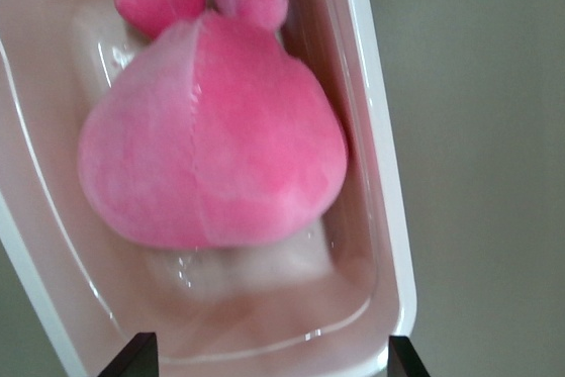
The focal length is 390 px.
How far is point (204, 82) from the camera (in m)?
0.217
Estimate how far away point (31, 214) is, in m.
0.238
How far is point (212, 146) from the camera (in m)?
0.223
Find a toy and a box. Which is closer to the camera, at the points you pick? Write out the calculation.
Toy: pixel (209, 140), depth ≈ 22.2 cm
Box: pixel (382, 210), depth ≈ 25.0 cm
Depths: 22.2 < 25.0
Answer: toy
